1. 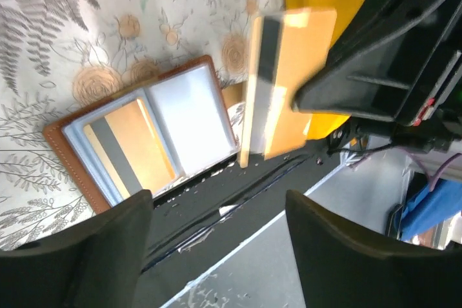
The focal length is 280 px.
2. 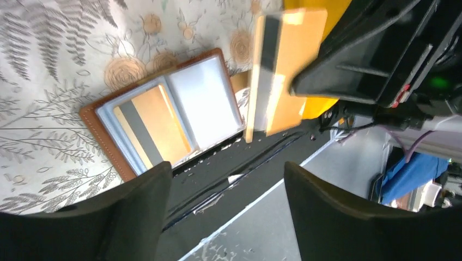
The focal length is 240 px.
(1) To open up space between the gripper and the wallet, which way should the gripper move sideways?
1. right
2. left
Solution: 1
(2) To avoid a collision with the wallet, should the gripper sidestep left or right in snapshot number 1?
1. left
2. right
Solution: 2
